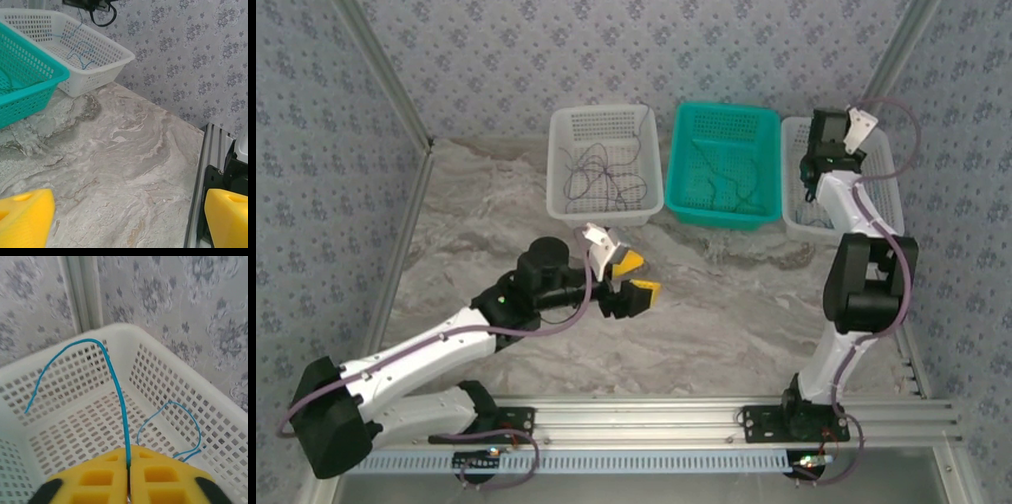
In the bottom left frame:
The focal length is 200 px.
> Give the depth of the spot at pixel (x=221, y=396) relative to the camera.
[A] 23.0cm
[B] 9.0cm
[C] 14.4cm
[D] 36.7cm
A
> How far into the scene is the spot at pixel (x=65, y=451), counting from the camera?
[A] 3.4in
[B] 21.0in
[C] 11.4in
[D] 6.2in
C
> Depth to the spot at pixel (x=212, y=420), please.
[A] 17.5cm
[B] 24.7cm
B
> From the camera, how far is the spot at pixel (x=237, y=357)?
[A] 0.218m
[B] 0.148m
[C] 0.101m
A
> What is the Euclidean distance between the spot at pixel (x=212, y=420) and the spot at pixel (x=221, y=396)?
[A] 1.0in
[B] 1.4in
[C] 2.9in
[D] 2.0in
B
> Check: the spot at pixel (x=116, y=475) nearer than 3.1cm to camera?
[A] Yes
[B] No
B
